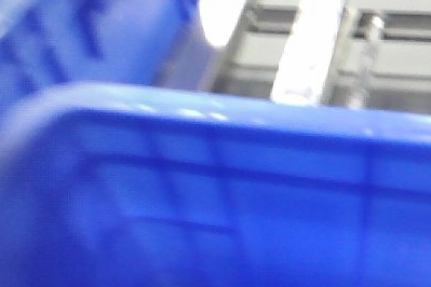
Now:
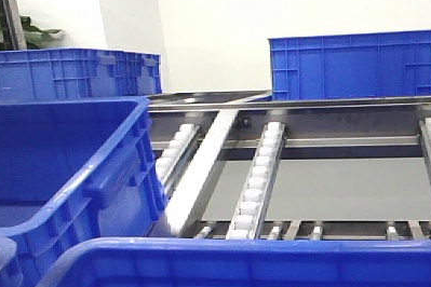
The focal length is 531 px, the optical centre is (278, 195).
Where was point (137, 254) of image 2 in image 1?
[155, 125]
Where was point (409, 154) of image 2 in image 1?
out of view
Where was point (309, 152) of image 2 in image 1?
out of view
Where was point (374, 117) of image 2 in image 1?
out of view
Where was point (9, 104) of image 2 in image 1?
out of view
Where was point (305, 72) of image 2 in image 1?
out of view
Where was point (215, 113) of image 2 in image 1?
out of view
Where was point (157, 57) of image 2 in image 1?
out of view
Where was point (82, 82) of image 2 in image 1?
out of view
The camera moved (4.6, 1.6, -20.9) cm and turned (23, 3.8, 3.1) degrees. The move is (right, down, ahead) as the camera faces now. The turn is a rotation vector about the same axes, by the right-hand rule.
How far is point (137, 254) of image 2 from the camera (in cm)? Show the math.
In image 1: (155, 125)
Lens distortion: small
Corrected for the turn = (155, 125) rotated by (-23, -3.8, -3.1) degrees = (114, 351)
Disparity in y = 351 - 254 = 97 px
Pixels from centre = 351 - 195 = 156 px
Depth = (focal length * move down - pixels from centre * move ahead) / disparity = (531 * 1.6 - 156 * (-20.9)) / 97 = (849.6 - (-3260.4)) / 97 = 4110 / 97 = 42.4 cm
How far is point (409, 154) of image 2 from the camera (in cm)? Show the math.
In image 1: out of view, so can't triangulate
Estimated depth ~ 105.2 cm
